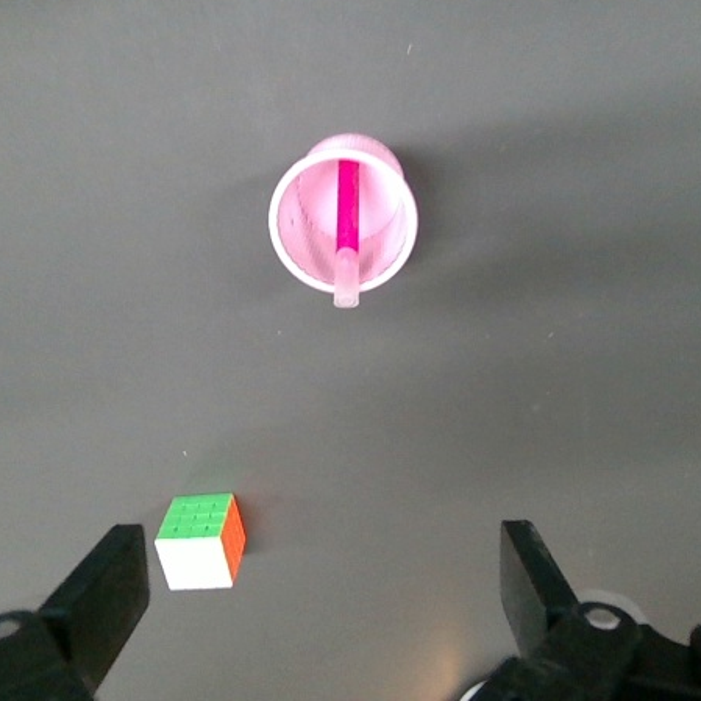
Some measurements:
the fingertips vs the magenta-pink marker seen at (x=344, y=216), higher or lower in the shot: lower
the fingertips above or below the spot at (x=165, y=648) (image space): above
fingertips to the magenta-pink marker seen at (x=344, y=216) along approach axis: 0.241 metres
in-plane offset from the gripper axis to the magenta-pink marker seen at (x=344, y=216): left 0.003 metres / up 0.118 metres
